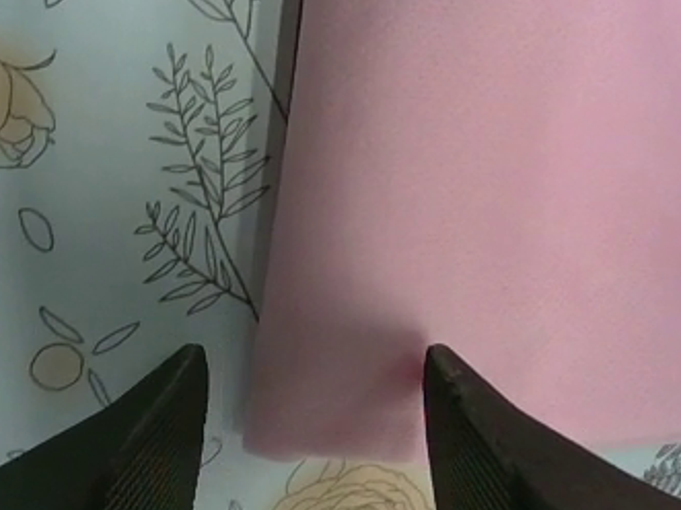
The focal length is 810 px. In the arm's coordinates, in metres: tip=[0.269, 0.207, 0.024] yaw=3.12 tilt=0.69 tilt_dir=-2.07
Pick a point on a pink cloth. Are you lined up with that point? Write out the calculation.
Pink cloth: pixel (632, 142)
Going straight down, the gripper lands at: (304, 355)
Offset right in the picture ≈ 0.066 m
Offset up in the picture ≈ 0.038 m
Picture right, in the arm's axes = (cos(yaw), sin(yaw)) = (cos(3.12), sin(3.12)) = (-1.000, 0.022)
Picture up, in the arm's axes = (-sin(yaw), cos(yaw)) = (-0.022, -1.000)
Move = offset right × picture right + offset up × picture up = 0.066 × (-1.000, 0.022) + 0.038 × (-0.022, -1.000) = (-0.067, -0.037) m
Target = tip + move = (0.269, 0.207) + (-0.067, -0.037) = (0.202, 0.170) m
Length of the move = √((-0.067)² + (-0.037)²) = 0.077 m
Lined up (within 0.02 m)? 0.077 ≥ 0.02, so no
